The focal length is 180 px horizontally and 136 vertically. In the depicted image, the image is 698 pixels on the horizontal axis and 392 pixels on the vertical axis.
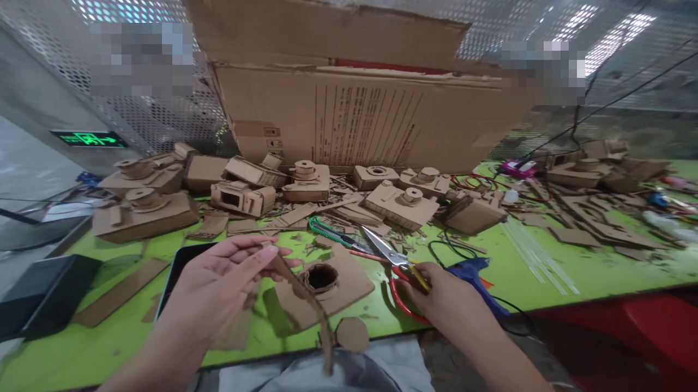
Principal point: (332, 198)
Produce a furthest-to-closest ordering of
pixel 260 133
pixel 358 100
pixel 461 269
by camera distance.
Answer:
pixel 260 133 → pixel 358 100 → pixel 461 269

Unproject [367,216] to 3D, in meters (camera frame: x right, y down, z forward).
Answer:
(0.085, 0.058, 0.428)

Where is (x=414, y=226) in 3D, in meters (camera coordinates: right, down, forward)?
(0.185, 0.083, 0.398)

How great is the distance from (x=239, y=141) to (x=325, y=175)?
255 millimetres

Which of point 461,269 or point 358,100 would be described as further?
point 358,100

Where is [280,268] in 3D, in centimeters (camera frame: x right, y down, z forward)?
(-5.8, 10.4, 19.7)

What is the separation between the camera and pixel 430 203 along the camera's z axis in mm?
419

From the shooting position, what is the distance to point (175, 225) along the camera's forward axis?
0.356 meters

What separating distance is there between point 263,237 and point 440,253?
380 mm

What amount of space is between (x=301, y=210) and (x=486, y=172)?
2.421ft

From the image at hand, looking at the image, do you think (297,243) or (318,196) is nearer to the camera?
(297,243)

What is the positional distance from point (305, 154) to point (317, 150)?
0.037m

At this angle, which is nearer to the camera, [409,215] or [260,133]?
[409,215]

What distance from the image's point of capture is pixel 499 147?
2.632 ft

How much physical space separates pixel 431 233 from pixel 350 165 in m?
0.333

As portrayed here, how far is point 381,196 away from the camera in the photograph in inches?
17.22

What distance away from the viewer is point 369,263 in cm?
36.1

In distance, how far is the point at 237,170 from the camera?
0.403 meters

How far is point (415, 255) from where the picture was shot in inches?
14.87

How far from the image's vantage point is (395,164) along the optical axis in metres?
0.557

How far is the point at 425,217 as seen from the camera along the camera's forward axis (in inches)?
15.59

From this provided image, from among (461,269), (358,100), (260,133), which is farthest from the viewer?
(260,133)

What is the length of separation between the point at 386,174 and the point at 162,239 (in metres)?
0.551
